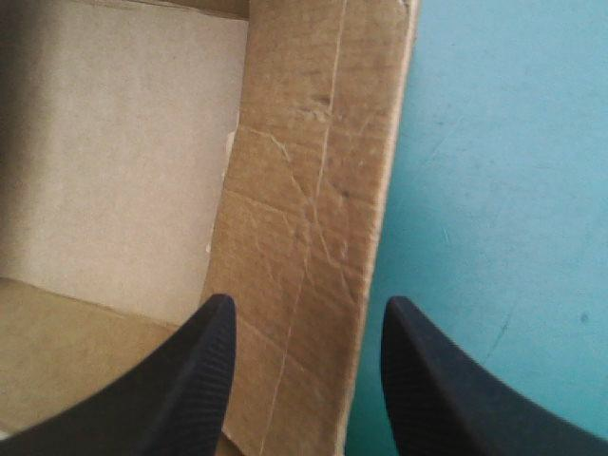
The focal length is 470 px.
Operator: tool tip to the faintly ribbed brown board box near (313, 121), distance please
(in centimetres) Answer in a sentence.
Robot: The faintly ribbed brown board box near (313, 121) sits 8.3 cm from the gripper's fingertips.
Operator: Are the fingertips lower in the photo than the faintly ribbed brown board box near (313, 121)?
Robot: Yes.
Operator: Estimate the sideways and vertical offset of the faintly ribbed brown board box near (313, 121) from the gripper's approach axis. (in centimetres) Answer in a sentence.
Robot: Aligning the claw with the faintly ribbed brown board box near (313, 121) in gripper coordinates takes 0.2 cm right and 4.1 cm up.
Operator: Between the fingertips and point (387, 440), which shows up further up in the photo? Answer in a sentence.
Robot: In the photo, the fingertips appear further up.
